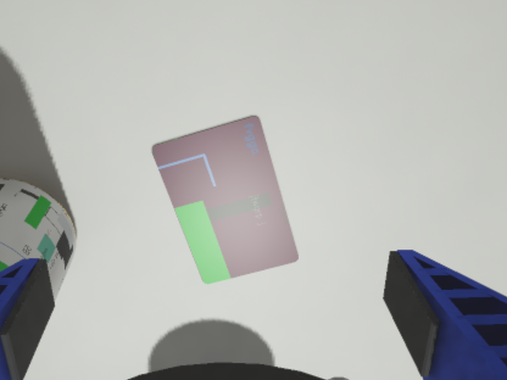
how far up or down should you move the gripper, in its own frame, to line up on the spot at (26, 35), in cm?
4.6 cm up.
Relative to the gripper's current aim, how far over and up or down is the spot at (37, 361), in cm?
10.6 cm to the left / 14.4 cm down.
Does the spot at (26, 35) appear on the right-hand side relative to the gripper? True or false?
False.
How far across, left or right, is the card near (227, 200) from the jaws, in cm?
0.6 cm to the right.
how far from the spot at (38, 171) are the gripper tips right now
[cm]
14.5 cm.
